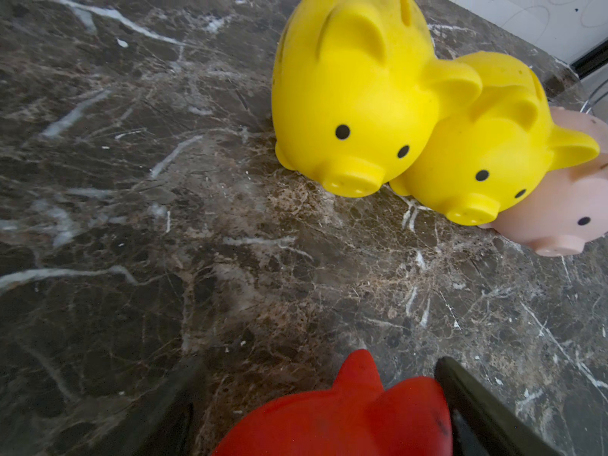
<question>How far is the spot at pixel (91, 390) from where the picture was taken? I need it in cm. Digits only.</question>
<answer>12.6</answer>
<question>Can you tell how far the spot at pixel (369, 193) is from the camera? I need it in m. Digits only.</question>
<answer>0.155</answer>
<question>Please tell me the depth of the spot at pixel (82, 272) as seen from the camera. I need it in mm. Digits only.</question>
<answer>137</answer>
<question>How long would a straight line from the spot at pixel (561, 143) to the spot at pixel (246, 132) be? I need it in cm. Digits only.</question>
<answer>20.4</answer>
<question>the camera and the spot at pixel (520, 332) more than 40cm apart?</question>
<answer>No</answer>
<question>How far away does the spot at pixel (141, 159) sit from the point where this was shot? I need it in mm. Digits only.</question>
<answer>161</answer>
